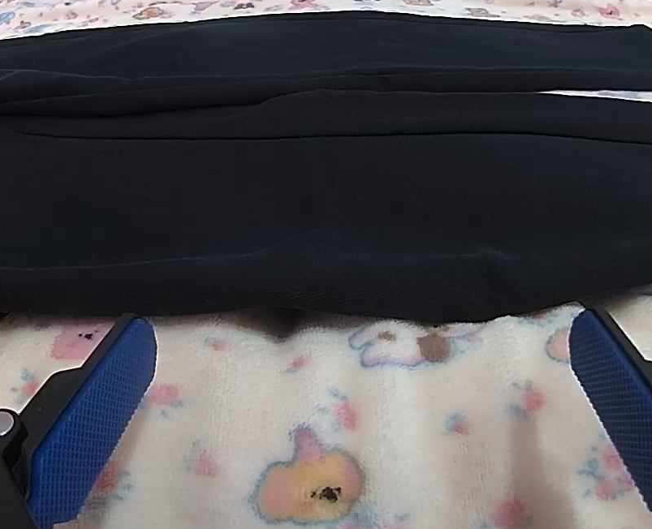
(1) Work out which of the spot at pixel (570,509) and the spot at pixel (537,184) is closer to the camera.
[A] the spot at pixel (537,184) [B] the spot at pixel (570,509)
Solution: [B] the spot at pixel (570,509)
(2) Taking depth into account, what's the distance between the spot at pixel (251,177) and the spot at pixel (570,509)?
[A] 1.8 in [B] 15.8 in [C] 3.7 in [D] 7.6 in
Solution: [D] 7.6 in
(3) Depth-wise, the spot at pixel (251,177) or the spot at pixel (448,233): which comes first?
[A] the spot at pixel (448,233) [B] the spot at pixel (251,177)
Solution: [A] the spot at pixel (448,233)
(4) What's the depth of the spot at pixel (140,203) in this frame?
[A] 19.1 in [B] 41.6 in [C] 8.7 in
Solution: [C] 8.7 in
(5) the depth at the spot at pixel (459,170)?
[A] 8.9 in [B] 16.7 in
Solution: [A] 8.9 in
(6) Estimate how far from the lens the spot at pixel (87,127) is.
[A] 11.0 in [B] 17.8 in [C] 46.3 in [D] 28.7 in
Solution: [A] 11.0 in
